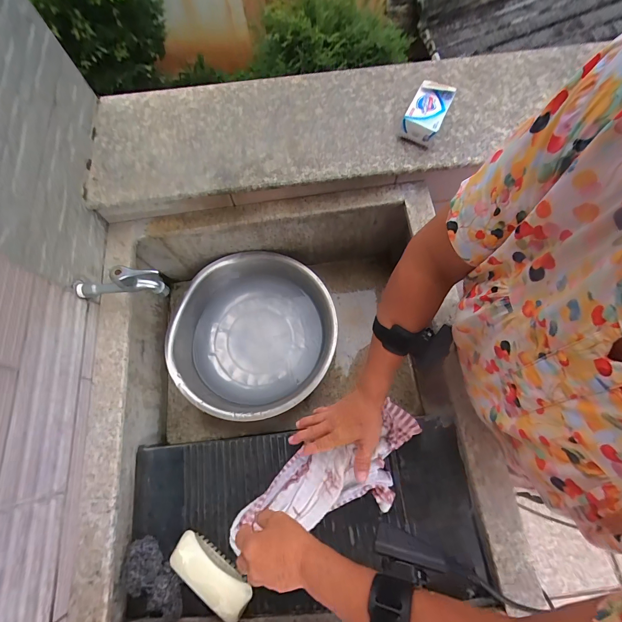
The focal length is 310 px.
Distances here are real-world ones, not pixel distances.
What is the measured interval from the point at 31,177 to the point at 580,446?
663mm

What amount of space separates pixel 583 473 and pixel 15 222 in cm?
62.8

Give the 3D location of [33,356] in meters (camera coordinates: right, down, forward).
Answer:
(-0.351, 0.057, 0.396)

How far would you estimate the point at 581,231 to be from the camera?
205 mm

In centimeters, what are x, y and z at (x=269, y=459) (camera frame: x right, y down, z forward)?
(-6.9, 24.6, 51.9)

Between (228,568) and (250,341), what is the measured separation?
1.294ft

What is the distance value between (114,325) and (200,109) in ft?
1.40

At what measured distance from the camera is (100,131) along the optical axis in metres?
0.56

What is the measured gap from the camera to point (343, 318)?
28.40 inches

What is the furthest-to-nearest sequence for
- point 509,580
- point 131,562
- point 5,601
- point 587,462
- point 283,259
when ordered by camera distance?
point 283,259 → point 131,562 → point 509,580 → point 5,601 → point 587,462

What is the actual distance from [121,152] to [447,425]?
0.71 metres

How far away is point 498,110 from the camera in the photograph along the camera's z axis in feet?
1.83

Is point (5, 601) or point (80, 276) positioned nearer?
point (5, 601)

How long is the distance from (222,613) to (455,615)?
1.134 ft

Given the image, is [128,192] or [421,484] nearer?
[421,484]

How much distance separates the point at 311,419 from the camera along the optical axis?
0.50 metres

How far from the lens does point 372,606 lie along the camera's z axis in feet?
0.89

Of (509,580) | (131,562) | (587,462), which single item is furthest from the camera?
(131,562)

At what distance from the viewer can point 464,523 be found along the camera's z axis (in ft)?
1.46

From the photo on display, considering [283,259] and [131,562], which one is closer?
[131,562]

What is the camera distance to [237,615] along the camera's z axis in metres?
0.44

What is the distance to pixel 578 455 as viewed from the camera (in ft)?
0.74

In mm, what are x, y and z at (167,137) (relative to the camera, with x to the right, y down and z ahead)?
(-258, -311, 561)
